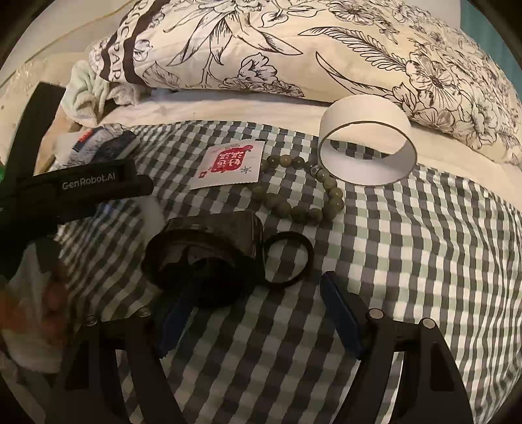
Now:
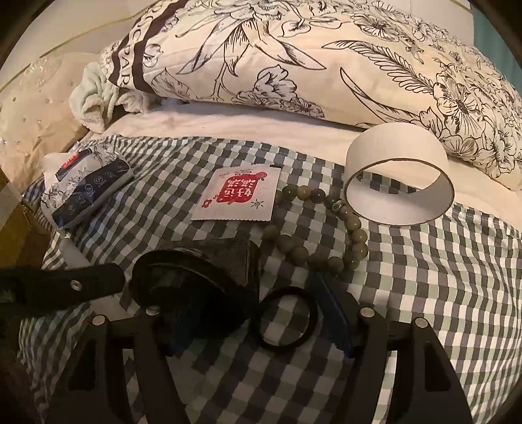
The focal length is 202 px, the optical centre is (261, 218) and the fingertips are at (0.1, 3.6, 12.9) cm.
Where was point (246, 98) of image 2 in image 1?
[232, 83]
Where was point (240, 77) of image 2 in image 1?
[226, 65]
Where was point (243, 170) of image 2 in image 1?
[232, 145]
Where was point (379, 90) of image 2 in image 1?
[353, 70]
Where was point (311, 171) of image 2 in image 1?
[292, 143]
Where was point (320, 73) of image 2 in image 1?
[298, 58]
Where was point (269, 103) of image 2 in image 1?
[253, 87]
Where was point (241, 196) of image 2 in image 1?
[232, 165]
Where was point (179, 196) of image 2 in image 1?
[178, 173]
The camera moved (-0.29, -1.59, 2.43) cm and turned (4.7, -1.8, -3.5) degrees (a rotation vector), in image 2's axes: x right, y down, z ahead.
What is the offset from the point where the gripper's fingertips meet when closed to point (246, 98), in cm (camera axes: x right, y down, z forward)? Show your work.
In image 1: (232, 83)
Lens distortion: too large to triangulate
Depth by eye ≈ 21.8 cm
Right of the camera ≈ -1.8 cm
Down from the camera ≈ -15.0 cm
Offset = (right, down, depth) - fingertips = (-1.8, -15.0, 21.8) - (0.1, 3.6, 12.9) = (-1.9, -18.6, 8.9) cm
Between the fingers? no
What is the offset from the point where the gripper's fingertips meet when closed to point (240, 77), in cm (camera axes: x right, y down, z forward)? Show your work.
In image 1: (226, 65)
Lens distortion: too large to triangulate
Depth by eye ≈ 18.5 cm
Right of the camera ≈ -2.3 cm
Down from the camera ≈ -15.9 cm
Offset = (right, down, depth) - fingertips = (-2.3, -15.9, 18.5) - (0.1, 3.6, 12.9) = (-2.4, -19.5, 5.6) cm
Between the fingers? no
